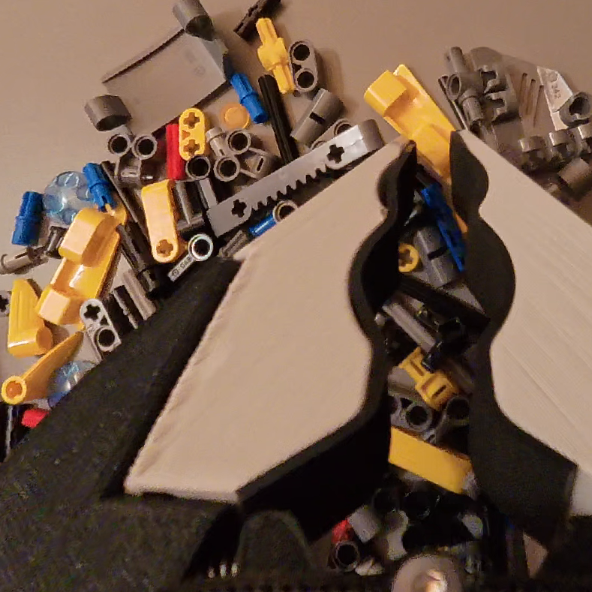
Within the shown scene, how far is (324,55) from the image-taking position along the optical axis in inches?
6.70

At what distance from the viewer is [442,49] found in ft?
0.519

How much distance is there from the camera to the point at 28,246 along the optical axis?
0.197 metres

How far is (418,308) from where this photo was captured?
0.159 meters
